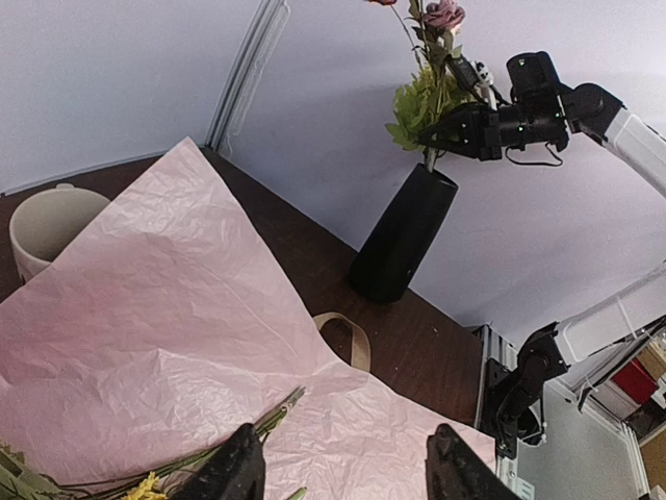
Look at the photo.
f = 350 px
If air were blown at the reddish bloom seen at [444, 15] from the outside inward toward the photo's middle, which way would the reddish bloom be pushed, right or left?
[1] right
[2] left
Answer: [2]
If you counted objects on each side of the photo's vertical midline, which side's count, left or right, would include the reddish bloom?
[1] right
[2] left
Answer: [1]
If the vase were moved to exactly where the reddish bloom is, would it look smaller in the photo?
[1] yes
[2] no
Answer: [2]
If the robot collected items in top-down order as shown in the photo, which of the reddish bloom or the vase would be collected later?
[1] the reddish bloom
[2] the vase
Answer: [2]
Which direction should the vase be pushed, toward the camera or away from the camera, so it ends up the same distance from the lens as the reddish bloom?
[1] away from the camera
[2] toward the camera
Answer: [2]
